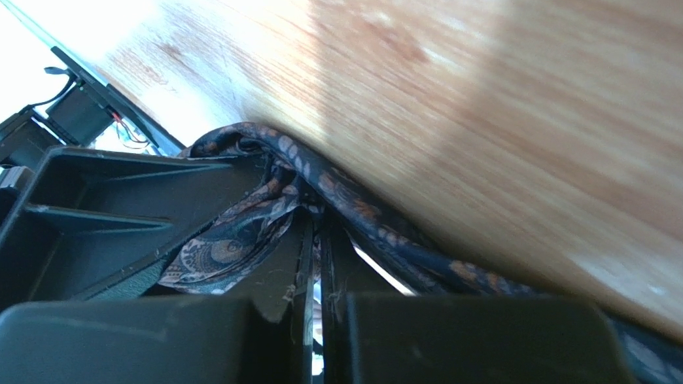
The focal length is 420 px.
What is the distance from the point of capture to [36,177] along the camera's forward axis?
0.138 meters

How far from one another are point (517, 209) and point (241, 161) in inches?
3.79

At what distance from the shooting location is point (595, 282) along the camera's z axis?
0.227 ft

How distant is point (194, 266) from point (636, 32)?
12.2cm

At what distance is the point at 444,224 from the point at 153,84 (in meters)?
0.192

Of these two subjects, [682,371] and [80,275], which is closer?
[682,371]

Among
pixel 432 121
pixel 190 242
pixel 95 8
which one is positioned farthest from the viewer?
pixel 95 8

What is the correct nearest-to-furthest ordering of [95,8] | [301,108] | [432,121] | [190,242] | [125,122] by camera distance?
[432,121], [301,108], [190,242], [95,8], [125,122]

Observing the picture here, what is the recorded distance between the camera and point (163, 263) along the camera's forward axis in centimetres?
12.7

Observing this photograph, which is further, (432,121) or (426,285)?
(426,285)

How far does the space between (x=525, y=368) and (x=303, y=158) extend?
0.092m

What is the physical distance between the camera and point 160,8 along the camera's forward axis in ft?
0.368

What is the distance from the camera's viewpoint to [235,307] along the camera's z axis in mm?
34

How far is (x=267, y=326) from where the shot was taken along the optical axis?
0.043 m

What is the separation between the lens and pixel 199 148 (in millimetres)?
142

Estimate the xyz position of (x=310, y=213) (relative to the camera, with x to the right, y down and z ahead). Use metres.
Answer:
(-0.010, 0.007, 0.130)

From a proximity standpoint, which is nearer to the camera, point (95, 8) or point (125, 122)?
point (95, 8)

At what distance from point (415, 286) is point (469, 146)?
53 millimetres

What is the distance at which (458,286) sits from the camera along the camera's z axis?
9.8cm

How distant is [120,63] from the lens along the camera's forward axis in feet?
0.834

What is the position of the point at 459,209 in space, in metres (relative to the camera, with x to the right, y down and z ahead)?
(0.023, 0.003, 0.082)

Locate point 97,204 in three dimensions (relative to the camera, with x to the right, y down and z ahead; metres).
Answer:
(-0.087, 0.004, 0.146)
